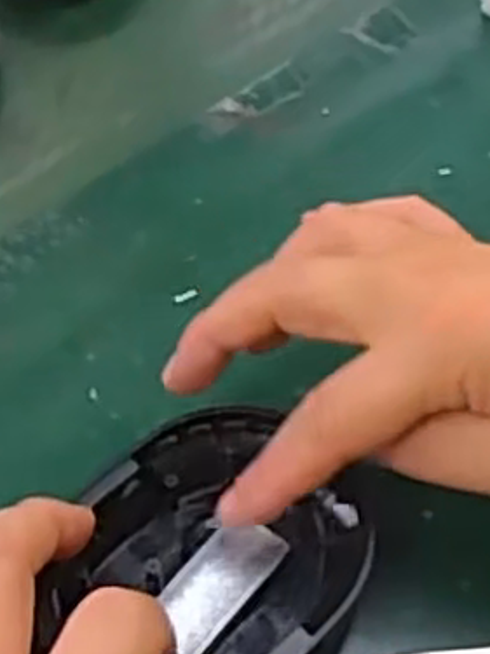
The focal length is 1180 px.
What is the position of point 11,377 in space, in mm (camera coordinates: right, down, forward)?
(-73, 15, 378)

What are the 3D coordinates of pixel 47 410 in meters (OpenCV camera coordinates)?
(-0.061, 0.025, 0.372)

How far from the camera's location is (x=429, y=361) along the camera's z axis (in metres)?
0.290

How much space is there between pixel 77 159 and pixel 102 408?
11.4 centimetres

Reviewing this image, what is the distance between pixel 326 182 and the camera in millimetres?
436

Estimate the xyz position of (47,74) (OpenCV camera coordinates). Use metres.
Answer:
(-0.082, -0.105, 0.483)

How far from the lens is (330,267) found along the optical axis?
320 mm

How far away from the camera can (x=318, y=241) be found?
331 millimetres

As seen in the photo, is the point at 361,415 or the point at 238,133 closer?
the point at 361,415

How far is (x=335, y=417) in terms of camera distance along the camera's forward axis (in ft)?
0.975

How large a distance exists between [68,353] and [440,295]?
13.7 cm

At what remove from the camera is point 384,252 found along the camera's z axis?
0.322 meters

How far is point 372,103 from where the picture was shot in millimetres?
463

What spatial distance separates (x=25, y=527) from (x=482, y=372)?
0.113 m

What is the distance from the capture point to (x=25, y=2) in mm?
504

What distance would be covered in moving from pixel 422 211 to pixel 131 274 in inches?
4.32

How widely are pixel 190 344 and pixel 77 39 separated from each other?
220mm

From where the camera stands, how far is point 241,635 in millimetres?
320

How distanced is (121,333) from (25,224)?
61 millimetres

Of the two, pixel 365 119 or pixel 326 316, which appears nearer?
pixel 326 316
